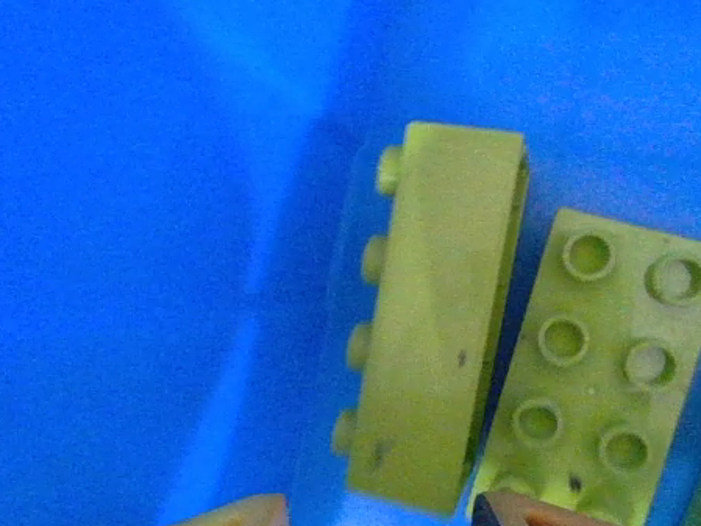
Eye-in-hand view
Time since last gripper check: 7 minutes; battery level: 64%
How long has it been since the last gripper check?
7 minutes
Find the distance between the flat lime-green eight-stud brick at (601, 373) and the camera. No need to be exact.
110 mm.
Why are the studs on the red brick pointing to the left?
The brick with its studs pointing left is yellow-green, not red.
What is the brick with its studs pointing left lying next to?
It is lying next to another yellow-green brick whose studs face the camera.
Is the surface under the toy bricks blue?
Yes, the surface under the bricks is blue.
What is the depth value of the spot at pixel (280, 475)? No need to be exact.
It's 127 mm away.
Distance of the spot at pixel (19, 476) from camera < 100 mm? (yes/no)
yes
